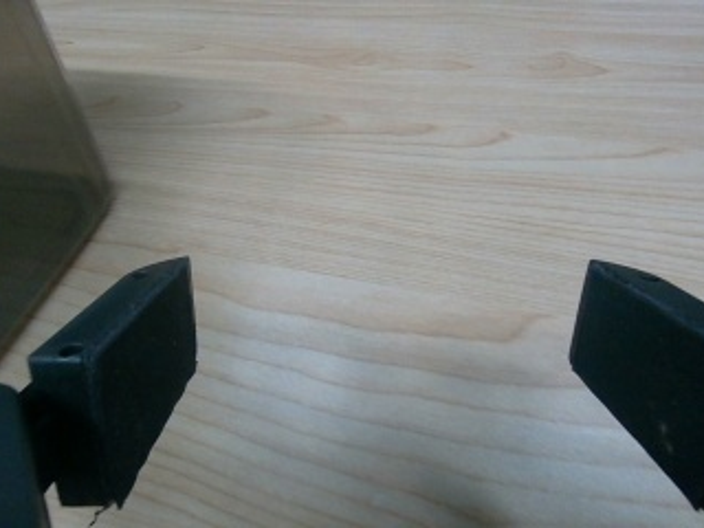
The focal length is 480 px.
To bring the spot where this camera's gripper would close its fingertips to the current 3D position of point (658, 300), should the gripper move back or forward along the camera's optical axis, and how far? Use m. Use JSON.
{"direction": "back", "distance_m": 0.035}

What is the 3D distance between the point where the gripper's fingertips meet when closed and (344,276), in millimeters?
61

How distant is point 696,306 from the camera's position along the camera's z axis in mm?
76

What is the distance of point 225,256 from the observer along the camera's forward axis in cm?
18.3

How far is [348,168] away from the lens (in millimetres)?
210

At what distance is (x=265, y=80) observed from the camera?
26.2 centimetres

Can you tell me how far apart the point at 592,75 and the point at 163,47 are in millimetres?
249

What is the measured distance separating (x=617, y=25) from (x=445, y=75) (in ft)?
0.361

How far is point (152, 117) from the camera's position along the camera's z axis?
0.247 metres

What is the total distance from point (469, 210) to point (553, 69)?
11.6 cm

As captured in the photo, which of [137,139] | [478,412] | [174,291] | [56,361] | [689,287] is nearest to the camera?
[56,361]

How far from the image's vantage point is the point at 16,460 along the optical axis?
50mm

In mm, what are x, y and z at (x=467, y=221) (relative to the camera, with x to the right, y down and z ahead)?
(44, -17, 187)

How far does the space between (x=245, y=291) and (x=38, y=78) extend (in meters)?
0.101

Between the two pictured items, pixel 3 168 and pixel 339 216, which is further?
pixel 339 216

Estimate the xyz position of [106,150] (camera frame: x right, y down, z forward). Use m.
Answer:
(-0.121, -0.056, 0.231)

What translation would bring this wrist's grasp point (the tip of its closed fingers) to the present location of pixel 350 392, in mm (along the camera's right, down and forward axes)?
(-5, 33, 33)

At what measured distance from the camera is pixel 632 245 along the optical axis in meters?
0.174

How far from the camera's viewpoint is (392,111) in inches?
9.30

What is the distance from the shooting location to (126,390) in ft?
0.226

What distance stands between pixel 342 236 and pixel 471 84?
0.121 meters

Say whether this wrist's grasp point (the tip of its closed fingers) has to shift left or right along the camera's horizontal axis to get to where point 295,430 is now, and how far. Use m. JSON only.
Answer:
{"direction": "left", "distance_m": 0.021}

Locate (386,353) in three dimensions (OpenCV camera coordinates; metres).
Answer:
(0.011, 0.028, 0.153)

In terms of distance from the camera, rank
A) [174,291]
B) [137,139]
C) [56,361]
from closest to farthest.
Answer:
1. [56,361]
2. [174,291]
3. [137,139]

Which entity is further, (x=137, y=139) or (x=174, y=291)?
(x=137, y=139)

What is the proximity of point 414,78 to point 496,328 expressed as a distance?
15.5 centimetres

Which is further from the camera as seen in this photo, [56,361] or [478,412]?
[478,412]
